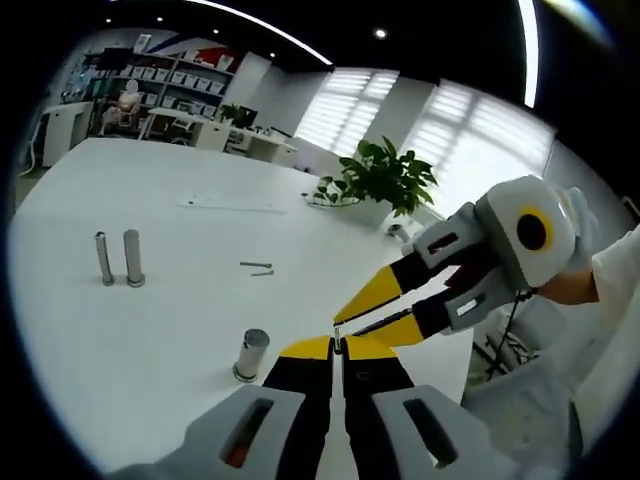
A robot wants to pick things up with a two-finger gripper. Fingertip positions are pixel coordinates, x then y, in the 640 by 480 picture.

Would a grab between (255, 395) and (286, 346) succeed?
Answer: No

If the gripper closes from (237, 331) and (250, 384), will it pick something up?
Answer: Yes

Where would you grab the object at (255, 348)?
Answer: [[247, 327], [253, 388]]

